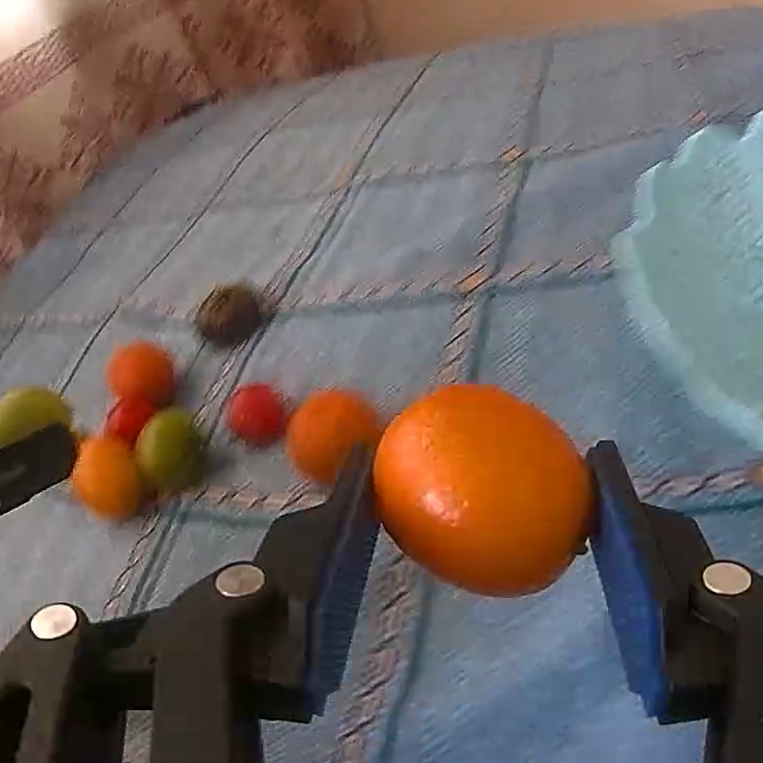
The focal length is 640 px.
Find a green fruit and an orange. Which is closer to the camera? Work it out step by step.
Green fruit: at (20, 414), depth ~ 16.2 cm
Orange: at (482, 484), depth ~ 10.1 cm
Depths: 10.1 < 16.2
Closer to the camera: orange
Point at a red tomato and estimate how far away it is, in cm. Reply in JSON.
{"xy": [256, 414], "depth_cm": 26.5}
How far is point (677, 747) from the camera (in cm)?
13.6
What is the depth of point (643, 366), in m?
0.25
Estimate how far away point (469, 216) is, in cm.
37.1
